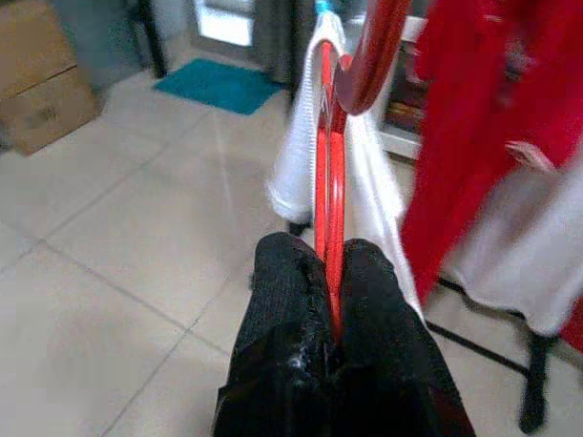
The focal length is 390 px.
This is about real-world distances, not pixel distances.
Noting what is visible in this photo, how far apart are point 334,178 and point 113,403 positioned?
92.6cm

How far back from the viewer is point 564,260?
0.56m

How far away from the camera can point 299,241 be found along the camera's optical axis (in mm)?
87

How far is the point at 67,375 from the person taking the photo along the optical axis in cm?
86.0

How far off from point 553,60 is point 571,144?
94 millimetres

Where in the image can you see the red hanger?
(329, 173)

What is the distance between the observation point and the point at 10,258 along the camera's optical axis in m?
1.08

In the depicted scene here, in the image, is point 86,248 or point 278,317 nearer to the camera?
point 278,317

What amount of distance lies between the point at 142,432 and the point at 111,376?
0.490 feet

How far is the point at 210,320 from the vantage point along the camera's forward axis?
940mm

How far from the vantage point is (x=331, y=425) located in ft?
0.20

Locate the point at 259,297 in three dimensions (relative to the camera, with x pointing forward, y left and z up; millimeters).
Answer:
(70, 6, -14)

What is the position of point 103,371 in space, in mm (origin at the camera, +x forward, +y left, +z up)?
(864, 422, -344)

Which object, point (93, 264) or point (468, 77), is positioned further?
point (93, 264)

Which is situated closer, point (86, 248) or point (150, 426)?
point (150, 426)

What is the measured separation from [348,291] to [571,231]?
0.57m

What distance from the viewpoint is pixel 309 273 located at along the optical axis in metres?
0.07

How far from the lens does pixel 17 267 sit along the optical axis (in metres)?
1.06
